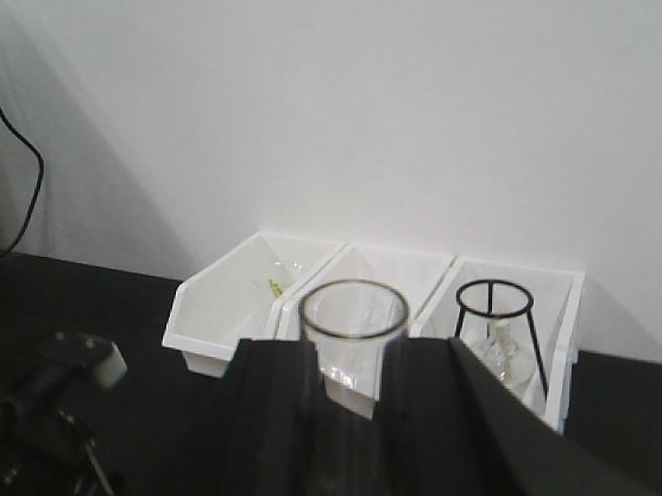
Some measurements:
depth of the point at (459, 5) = 64.6 centimetres.
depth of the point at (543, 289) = 71.7 centimetres.
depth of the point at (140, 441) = 67.5 centimetres.
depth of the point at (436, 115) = 70.9 centimetres.
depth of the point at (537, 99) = 64.9 centimetres.
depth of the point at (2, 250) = 119.4 centimetres.
